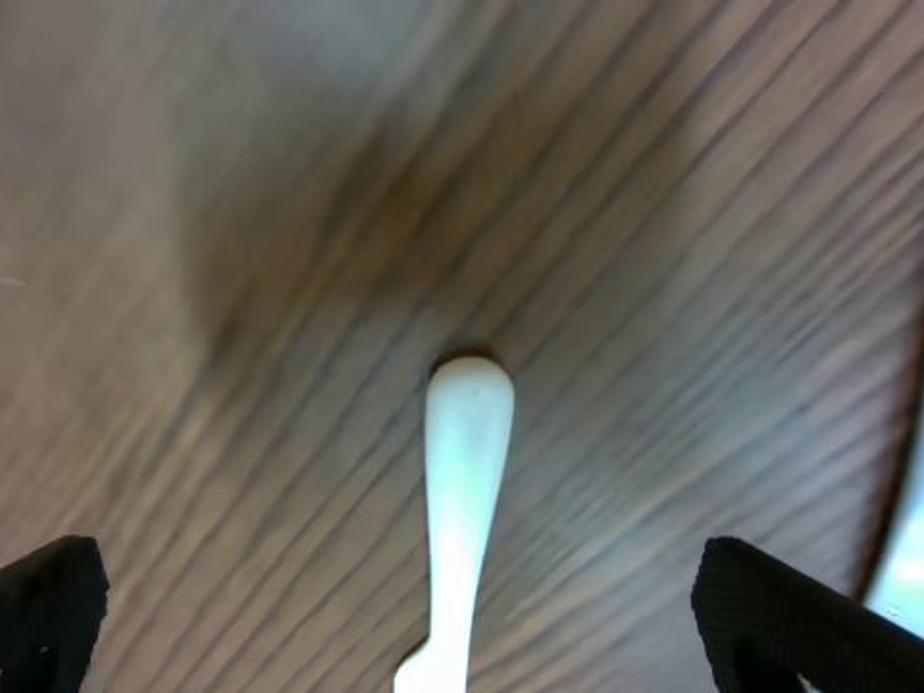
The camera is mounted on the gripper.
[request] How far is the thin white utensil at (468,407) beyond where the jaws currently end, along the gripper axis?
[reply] Approx. 6.8 centimeters.
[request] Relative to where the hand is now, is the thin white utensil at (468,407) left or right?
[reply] My answer: right.
